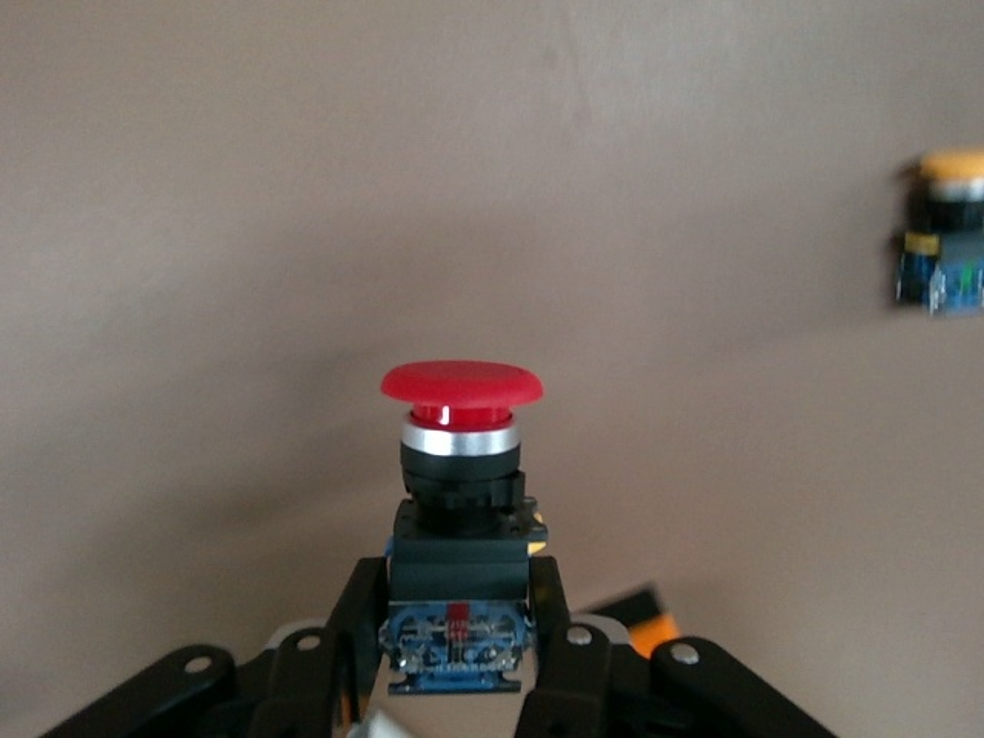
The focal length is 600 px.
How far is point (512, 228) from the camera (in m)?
0.30
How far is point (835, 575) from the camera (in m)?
0.38
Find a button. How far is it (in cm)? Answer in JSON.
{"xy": [460, 446], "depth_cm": 13.2}
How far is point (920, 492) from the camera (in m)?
0.37
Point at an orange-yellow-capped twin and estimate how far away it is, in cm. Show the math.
Pixel: (940, 229)
Opposite edges: (935, 151), (935, 314)
Size in the image = 314 - 151 = 163 px
True size: about 8.3 cm
Depth = focal length * true size / size in the image = 600 * 8.3 / 163 = 30.6 cm
